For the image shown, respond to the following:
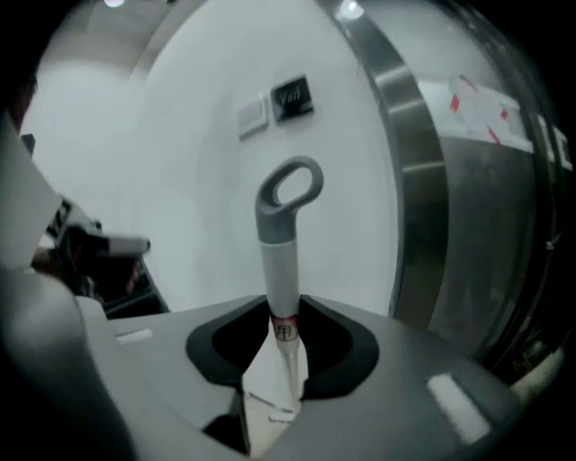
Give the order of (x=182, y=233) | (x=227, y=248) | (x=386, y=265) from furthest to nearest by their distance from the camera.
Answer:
(x=182, y=233), (x=227, y=248), (x=386, y=265)

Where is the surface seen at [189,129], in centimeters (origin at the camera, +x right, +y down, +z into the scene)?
(-36.5, -36.6, 36.5)

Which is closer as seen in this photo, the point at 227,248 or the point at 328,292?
the point at 328,292

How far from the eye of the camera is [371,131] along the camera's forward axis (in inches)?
7.03

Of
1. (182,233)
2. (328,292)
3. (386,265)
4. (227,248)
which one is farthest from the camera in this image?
(182,233)

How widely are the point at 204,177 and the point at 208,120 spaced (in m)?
0.194

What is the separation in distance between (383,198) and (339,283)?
0.569 feet

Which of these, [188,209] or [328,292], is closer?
[328,292]

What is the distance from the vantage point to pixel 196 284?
45.8cm

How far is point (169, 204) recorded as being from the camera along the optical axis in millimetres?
459

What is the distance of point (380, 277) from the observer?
0.700ft

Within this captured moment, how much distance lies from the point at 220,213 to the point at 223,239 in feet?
0.239

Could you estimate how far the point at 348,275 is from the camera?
23.8 centimetres

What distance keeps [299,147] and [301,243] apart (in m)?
0.188

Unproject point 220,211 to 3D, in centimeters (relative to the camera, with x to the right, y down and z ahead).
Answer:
(-18.5, -4.8, 34.6)

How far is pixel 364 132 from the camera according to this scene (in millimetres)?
183

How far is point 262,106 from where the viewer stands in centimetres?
24.7

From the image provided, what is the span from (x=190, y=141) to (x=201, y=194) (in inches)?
8.43

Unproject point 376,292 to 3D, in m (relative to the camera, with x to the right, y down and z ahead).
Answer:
(0.167, 0.121, 0.219)

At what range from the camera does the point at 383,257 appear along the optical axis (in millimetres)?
206

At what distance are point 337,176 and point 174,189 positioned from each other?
58.1cm

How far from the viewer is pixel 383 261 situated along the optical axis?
207 mm
